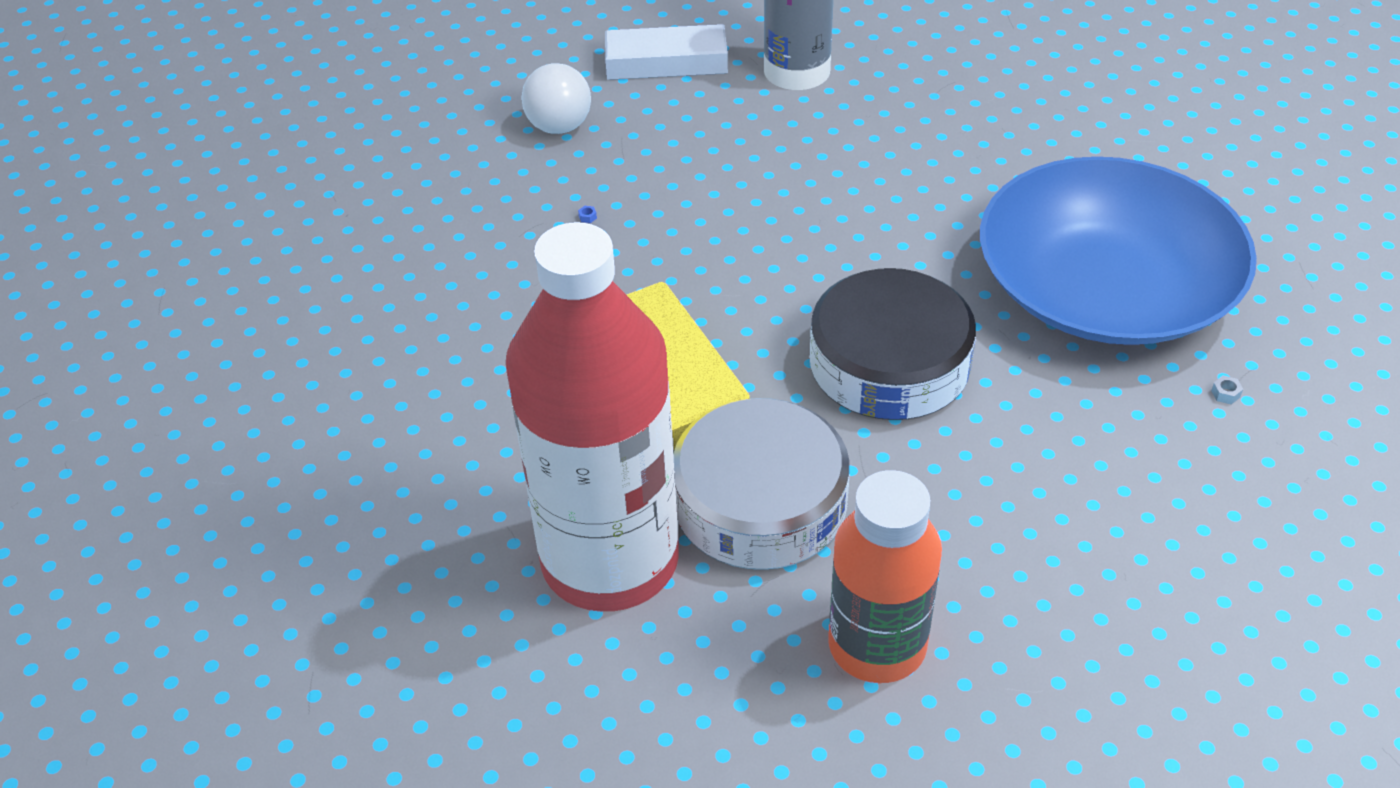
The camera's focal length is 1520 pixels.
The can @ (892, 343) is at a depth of 30 in.
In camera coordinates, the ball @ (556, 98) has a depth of 36 in.
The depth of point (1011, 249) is 33 in.
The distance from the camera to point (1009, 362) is 32 in.
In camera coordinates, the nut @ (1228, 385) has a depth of 31 in.
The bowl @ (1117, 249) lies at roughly 34 in from the camera.
